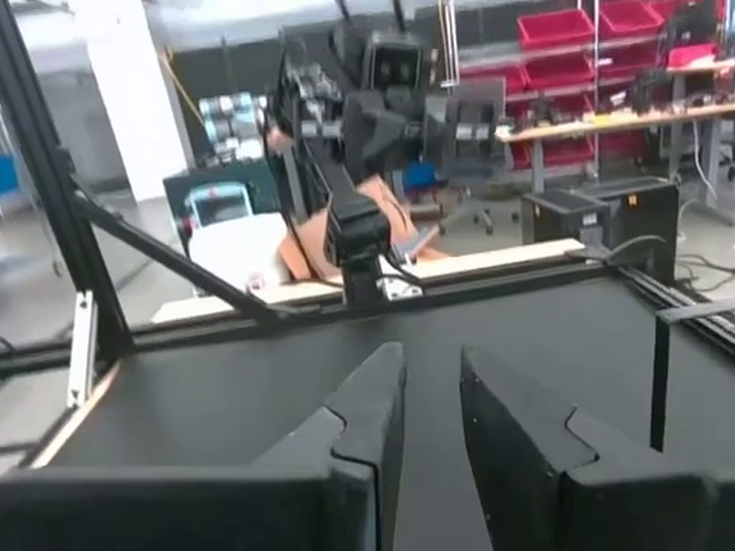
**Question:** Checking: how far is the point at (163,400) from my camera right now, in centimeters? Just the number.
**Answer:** 58.5

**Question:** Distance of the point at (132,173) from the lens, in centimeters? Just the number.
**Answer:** 351.1

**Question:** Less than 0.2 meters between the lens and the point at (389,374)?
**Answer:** Yep

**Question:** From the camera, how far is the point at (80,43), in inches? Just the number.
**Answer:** 131.4

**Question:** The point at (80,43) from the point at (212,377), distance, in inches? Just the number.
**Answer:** 142.4

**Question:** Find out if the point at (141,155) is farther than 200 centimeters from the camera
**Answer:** Yep

